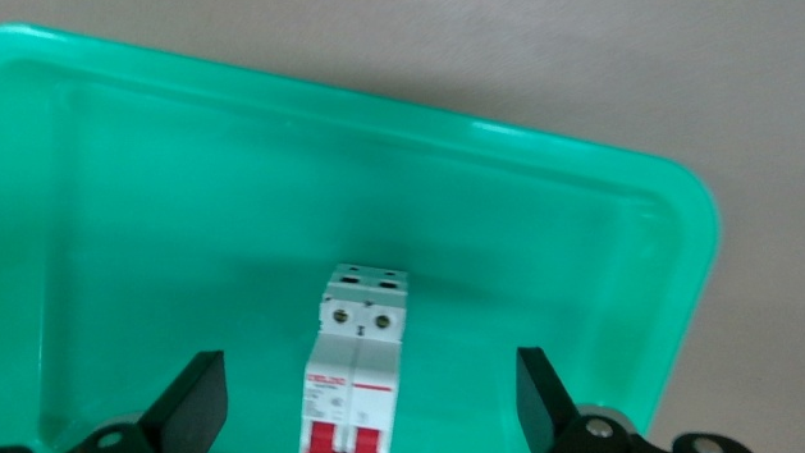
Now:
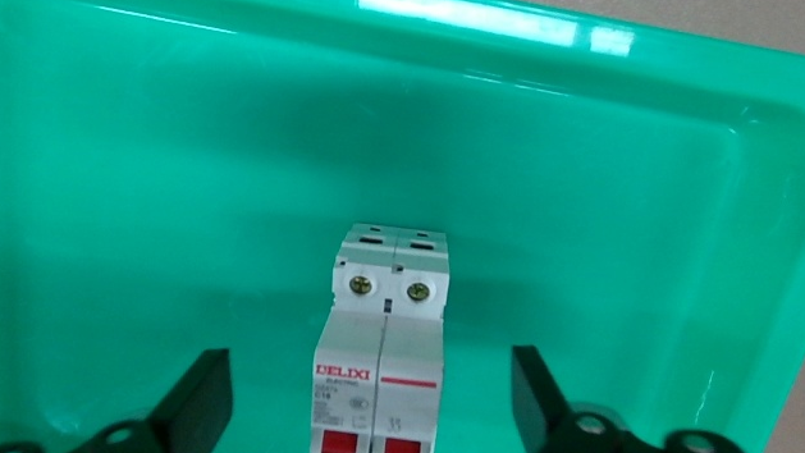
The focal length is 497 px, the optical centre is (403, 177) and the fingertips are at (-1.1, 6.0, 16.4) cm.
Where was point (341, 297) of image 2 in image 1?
[325, 324]
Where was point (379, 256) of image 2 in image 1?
[355, 293]
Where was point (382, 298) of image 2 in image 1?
[356, 325]
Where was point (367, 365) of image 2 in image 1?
[343, 374]
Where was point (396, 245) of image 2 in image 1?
[368, 284]
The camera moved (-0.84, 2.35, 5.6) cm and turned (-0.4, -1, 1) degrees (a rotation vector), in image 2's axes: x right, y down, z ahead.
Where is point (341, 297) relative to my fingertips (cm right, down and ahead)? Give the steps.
Same point in image 1: (325, 324)
Lens distortion: small
With the camera's turn undone = (325, 324) rotated by (0.4, 1, -1) degrees = (337, 321)
Shift in y = 321 − 297 = 24 px
Pixels from centre = 321 − 177 = 144 px
Depth = (focal length × move down − pixels from centre × move ahead) / shift = (497 × 2.35 − 144 × 5.6) / 24 = (1167.95 − 806.4) / 24 = 361.55 / 24 = 15.1 cm
Right of the camera = (x − centre x) × depth / focal length = (341 − 403) × 15.1 / 497 = -1.9 cm
Down from the camera = (y − centre y) × depth / focal length = (297 − 177) × 15.1 / 497 = 3.6 cm
Offset = (right, down, depth) − fingertips = (-1.9, 3.6, 15.1) − (-1.1, 6.0, 16.4) = (-0.8, -2.4, -1.3) cm
Would closing now pinch that exact spot? no
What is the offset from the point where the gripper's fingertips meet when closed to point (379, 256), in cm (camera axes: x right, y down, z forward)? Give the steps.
Same point in image 1: (355, 293)
Lens distortion: small
With the camera's turn undone = (355, 293) rotated by (0.4, 1, -1) degrees = (366, 290)
Shift in y = 290 − 256 = 34 px
Pixels from centre = 290 − 177 = 113 px
Depth = (focal length × move down − pixels from centre × move ahead) / shift = (497 × 2.35 − 113 × 5.6) / 34 = (1167.95 − 632.8) / 34 = 535.15 / 34 = 15.7 cm
Right of the camera = (x − centre x) × depth / focal length = (379 − 403) × 15.7 / 497 = -0.8 cm
Down from the camera = (y − centre y) × depth / focal length = (256 − 177) × 15.7 / 497 = 2.5 cm
Offset = (right, down, depth) − fingertips = (-0.8, 2.5, 15.7) − (-1.1, 6.0, 16.4) = (0.3, -3.5, -0.7) cm
Would closing now pinch that exact spot? no
